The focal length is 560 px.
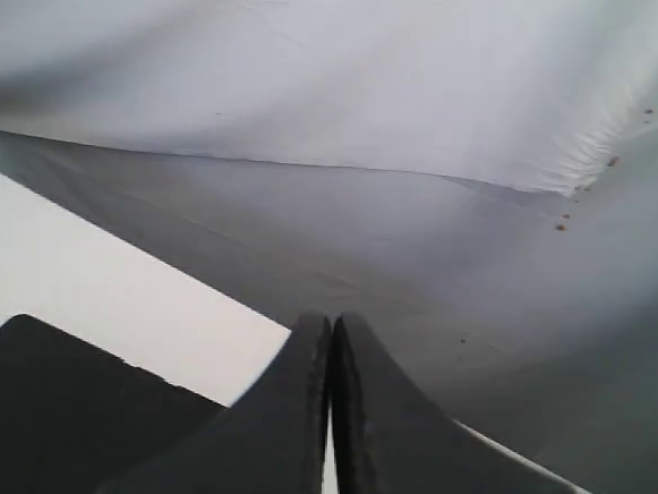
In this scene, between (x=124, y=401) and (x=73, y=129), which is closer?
(x=124, y=401)

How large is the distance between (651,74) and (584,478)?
0.767 meters

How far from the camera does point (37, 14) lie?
884 mm

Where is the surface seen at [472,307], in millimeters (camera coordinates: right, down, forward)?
(243, 102, 952)

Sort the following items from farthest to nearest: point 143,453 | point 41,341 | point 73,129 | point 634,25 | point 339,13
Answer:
point 73,129 > point 339,13 > point 634,25 > point 41,341 > point 143,453

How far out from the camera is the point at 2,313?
1.817 feet

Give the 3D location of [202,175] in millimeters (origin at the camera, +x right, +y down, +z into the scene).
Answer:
(-222, -126, 971)

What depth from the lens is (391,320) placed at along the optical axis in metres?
1.012

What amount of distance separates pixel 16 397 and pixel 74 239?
0.892ft

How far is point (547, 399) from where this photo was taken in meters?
1.003

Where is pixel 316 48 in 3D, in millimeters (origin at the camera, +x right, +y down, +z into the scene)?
(-18, -285, 792)

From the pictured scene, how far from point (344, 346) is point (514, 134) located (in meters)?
0.726

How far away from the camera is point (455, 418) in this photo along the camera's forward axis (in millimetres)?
1091

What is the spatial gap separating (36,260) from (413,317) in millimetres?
614

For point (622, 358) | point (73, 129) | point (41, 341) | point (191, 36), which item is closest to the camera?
point (41, 341)

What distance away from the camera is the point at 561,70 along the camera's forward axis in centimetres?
70.2

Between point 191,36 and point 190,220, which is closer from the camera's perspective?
point 191,36

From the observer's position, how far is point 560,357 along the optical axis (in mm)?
953

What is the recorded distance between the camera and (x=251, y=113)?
87.2 cm

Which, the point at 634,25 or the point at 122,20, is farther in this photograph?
the point at 122,20

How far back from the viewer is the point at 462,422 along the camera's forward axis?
1.090 meters

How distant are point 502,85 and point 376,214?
0.280 m

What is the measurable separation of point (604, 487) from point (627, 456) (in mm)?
104
